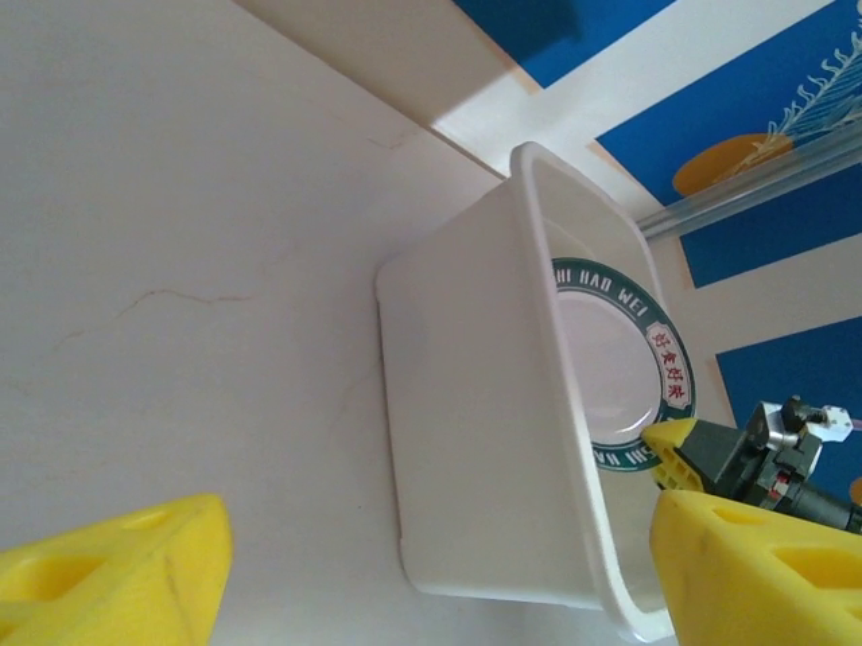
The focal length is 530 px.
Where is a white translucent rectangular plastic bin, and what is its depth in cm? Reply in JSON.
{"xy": [509, 510], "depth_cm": 32.7}
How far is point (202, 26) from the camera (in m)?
0.423
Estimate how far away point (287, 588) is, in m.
0.326
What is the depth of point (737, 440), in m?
0.364
